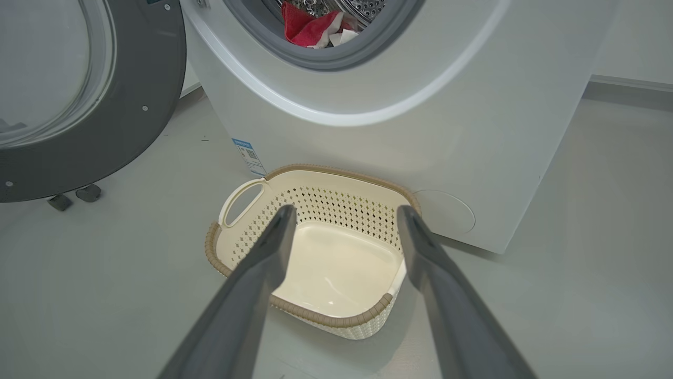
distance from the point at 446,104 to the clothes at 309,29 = 232 millimetres
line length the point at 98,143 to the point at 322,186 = 325 millimetres
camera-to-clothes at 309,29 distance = 364 millimetres
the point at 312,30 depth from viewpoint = 364 millimetres
